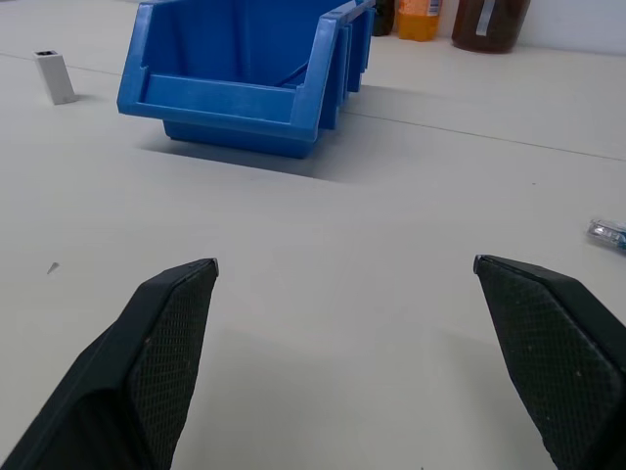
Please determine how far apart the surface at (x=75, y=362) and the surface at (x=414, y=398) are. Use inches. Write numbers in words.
four inches
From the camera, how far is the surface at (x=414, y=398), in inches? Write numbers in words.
five inches
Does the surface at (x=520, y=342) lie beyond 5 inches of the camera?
no
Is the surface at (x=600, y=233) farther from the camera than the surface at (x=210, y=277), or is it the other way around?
the surface at (x=600, y=233)
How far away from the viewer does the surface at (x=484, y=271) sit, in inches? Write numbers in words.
four inches
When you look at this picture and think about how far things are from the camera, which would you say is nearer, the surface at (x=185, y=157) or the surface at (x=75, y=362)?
the surface at (x=75, y=362)
